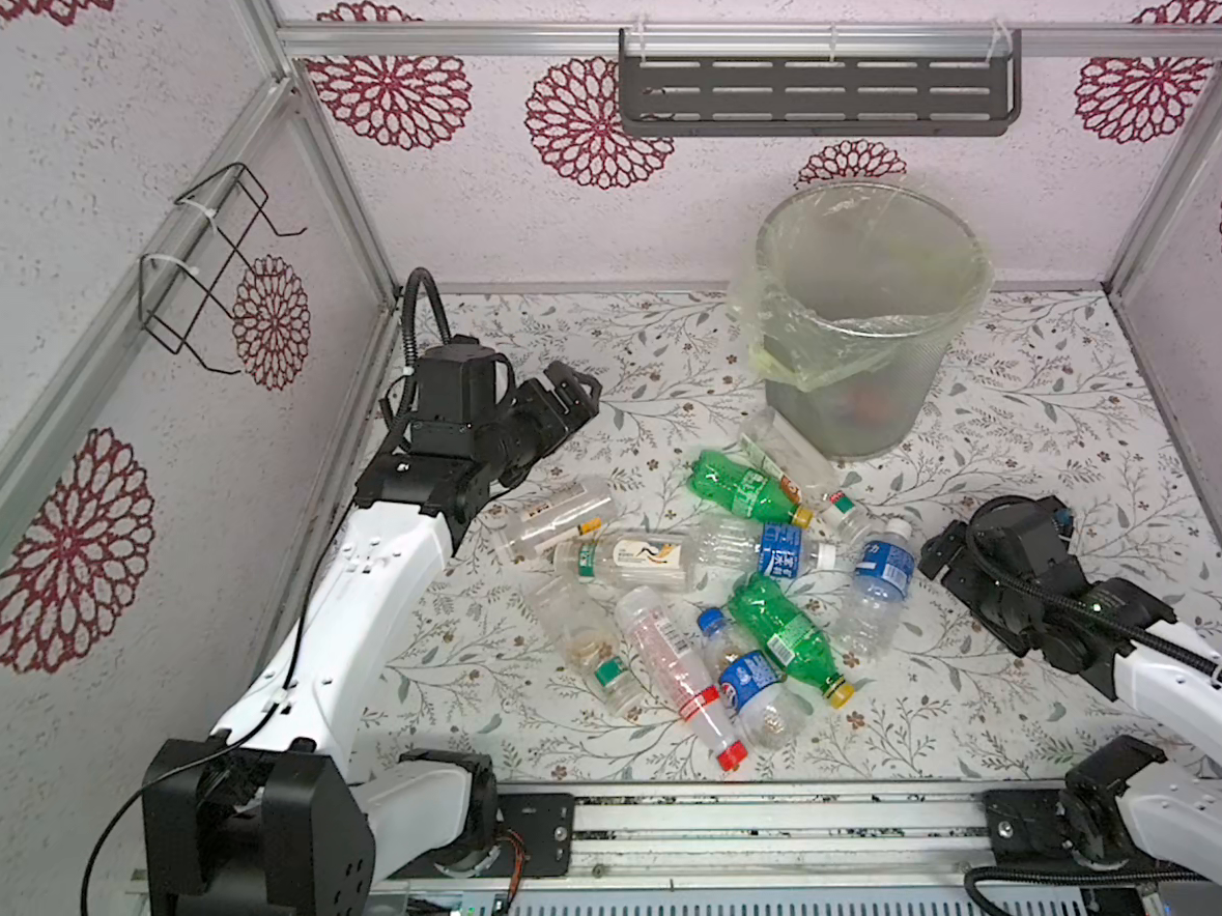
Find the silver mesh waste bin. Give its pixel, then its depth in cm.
(861, 314), 81.2 cm
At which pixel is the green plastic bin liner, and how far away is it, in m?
(814, 309), 0.820 m
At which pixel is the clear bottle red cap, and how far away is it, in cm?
(665, 637), 82.7 cm
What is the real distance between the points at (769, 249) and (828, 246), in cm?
10.9
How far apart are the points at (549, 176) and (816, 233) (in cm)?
41.2
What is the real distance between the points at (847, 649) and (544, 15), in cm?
83.0
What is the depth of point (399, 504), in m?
0.549
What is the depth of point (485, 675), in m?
0.856
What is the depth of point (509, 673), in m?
0.857
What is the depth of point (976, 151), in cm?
110.5
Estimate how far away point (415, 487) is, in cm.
56.4
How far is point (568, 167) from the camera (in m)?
1.111
